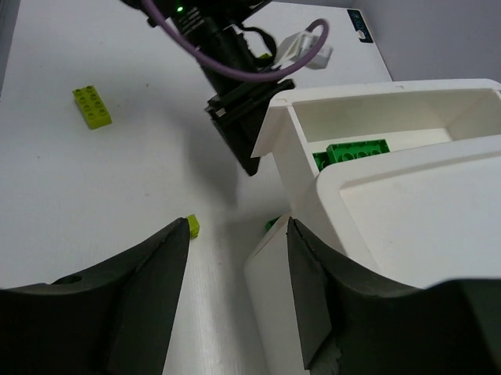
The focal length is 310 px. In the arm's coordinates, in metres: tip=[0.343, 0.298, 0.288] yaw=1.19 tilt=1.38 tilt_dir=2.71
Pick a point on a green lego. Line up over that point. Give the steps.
Green lego: pixel (91, 105)
Where the gripper would land: (196, 303)
Gap right in the image: about -0.180 m
Gap up in the image: about 0.267 m
Image right, in the arm's axes = (cos(yaw), sin(yaw)) = (cos(1.19), sin(1.19)) = (0.372, 0.928)
Image up, in the arm's axes = (-sin(yaw), cos(yaw)) = (-0.928, 0.372)
Move = gap right * image right + gap up * image up = -0.180 * (0.372, 0.928) + 0.267 * (-0.928, 0.372) = (-0.315, -0.068) m
Target = tip + move = (0.343, 0.298) + (-0.315, -0.068) = (0.028, 0.230) m
Length of the move = sqrt((-0.315)^2 + (-0.068)^2) = 0.322 m
Lined up to begin with (within 0.02 m)? 0.322 >= 0.02, so no
